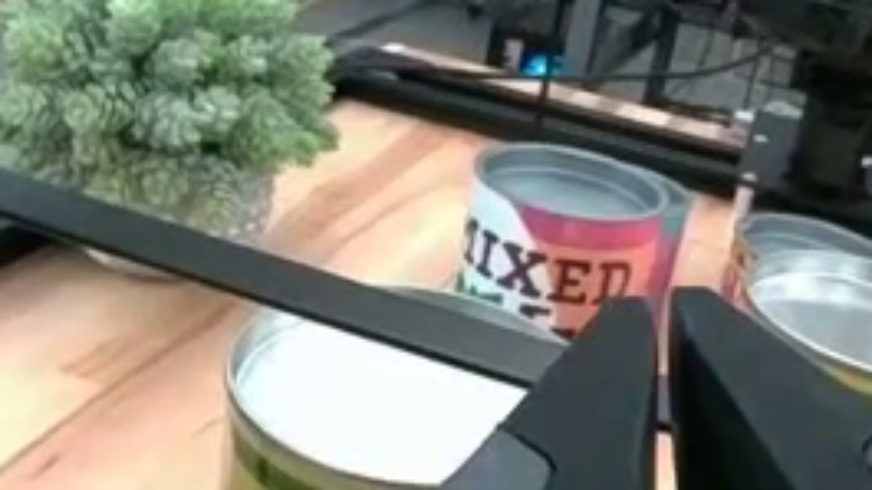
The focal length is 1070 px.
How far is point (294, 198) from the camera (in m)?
0.620
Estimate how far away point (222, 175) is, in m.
0.466
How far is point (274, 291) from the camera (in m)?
0.139
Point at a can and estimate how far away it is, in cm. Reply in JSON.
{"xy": [564, 212], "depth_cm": 25.9}
